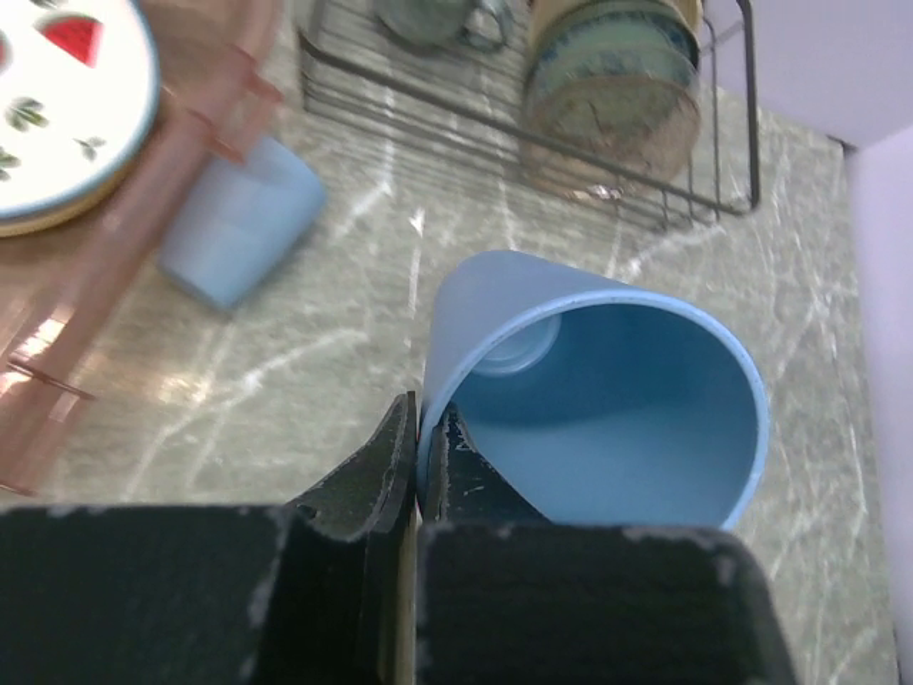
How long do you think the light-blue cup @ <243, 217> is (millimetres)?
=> 110 millimetres
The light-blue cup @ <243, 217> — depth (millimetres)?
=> 349 millimetres
